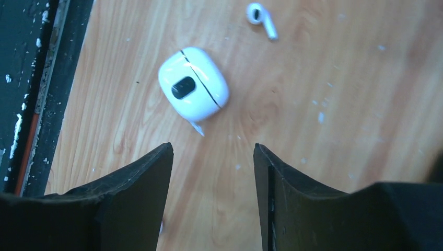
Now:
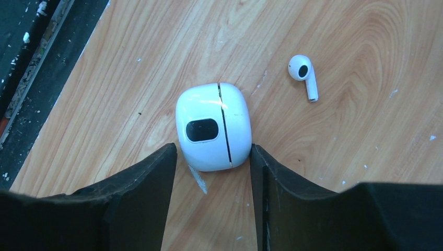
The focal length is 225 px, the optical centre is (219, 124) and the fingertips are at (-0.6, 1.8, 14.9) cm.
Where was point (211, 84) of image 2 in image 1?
[183, 49]
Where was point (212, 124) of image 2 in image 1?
[189, 80]
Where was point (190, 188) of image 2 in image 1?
[190, 132]
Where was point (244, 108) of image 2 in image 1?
[211, 62]
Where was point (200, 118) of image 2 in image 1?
[179, 79]
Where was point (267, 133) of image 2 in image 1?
[242, 74]
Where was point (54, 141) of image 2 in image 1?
[76, 120]
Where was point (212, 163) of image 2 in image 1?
[202, 111]
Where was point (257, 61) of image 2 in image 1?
[221, 18]
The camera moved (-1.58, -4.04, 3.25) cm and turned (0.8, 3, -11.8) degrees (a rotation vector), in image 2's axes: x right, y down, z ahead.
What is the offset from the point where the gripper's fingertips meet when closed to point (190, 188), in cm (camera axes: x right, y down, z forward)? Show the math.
In image 1: (190, 132)
Lens distortion: small
With the camera's turn undone = (190, 132) rotated by (-0.8, -3, 11.8) degrees = (177, 128)
Parallax in y = 128 - 188 = -60 px
Pixels from centre = 128 - 124 = 4 px
Depth = (focal length * move down - pixels from centre * move ahead) / parallax = (225 * (-4.04) - 4 * 3.25) / (-60) = (-909 - 13) / (-60) = -922 / (-60) = 15.4 cm
Right of the camera = (x - centre x) * depth / focal length = (190 - 219) * 15.4 / 225 = -2.0 cm
Down from the camera = (y - centre y) * depth / focal length = (188 - 124) * 15.4 / 225 = 4.4 cm
Offset = (right, down, depth) - fingertips = (-2.0, 4.4, 15.4) - (-0.6, 1.8, 14.9) = (-1.4, 2.6, 0.5) cm
Would closing now pinch that exact spot? no
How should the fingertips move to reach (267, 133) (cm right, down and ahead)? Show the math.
In image 1: (242, 74)
Lens distortion: small
With the camera's turn undone = (242, 74) rotated by (-0.8, -3, 11.8) degrees = (240, 82)
Parallax in y = 82 - 133 = -51 px
Pixels from centre = 82 - 124 = -42 px
Depth = (focal length * move down - pixels from centre * move ahead) / parallax = (225 * (-4.04) - (-42) * 3.25) / (-51) = (-909 - (-136.5)) / (-51) = -772.5 / (-51) = 15.1 cm
Right of the camera = (x - centre x) * depth / focal length = (267 - 219) * 15.1 / 225 = 3.2 cm
Down from the camera = (y - centre y) * depth / focal length = (133 - 124) * 15.1 / 225 = 0.6 cm
Offset = (right, down, depth) - fingertips = (3.2, 0.6, 15.1) - (-0.6, 1.8, 14.9) = (3.8, -1.2, 0.2) cm
Would closing now pinch that exact spot? maybe
